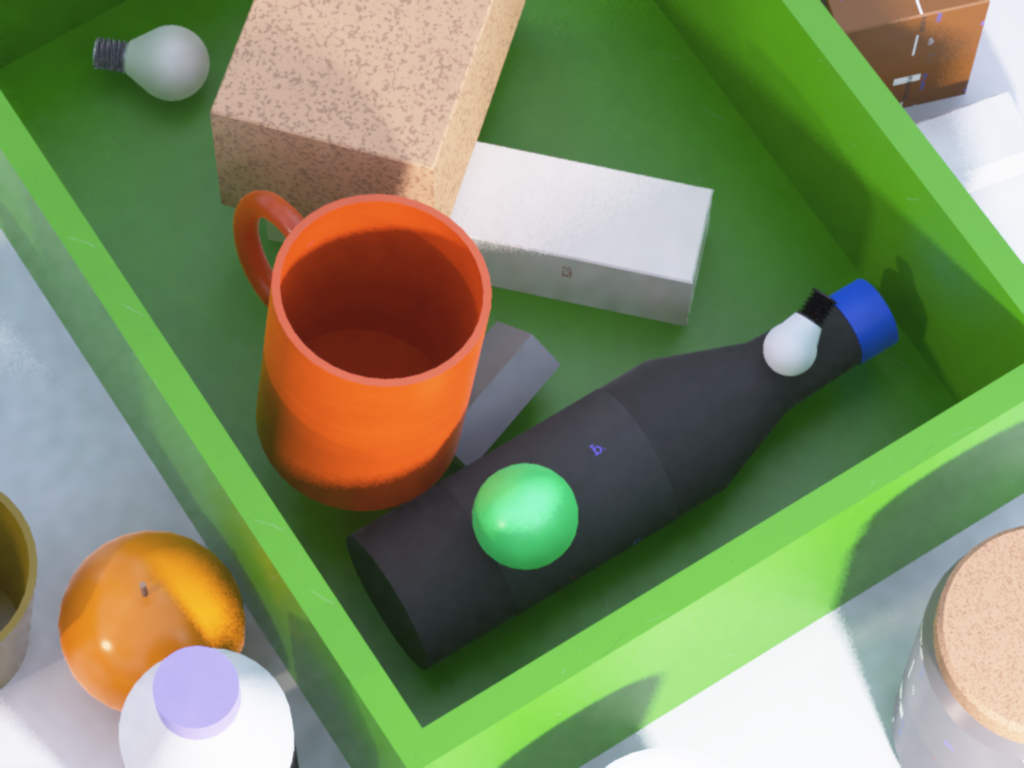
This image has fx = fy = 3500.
Q1. The mug at (367, 321) — depth? [meters] No need to be exact.
A1. about 1.4 m

Q2. Give me the range from the camera to the bulb at (798, 336). [meters] No need to be exact.
A2. about 1.4 m

Q3. 3 m — is the bottle at (207, 715) closer than that to the camera? (Y/N)
A3. Y

Q4. From the camera, how far is the point at (424, 249)? [meters] No need to be exact.
A4. about 1.3 m

Q5. depth of the point at (910, 211)
[meters] No need to be exact.
A5. about 1.4 m

Q6. The point at (89, 322): less than 1 m from camera? (Y/N)
A6. N

Q7. How far off is the point at (369, 639) from whoever took this picture? [meters] No need to be exact.
A7. about 1.4 m

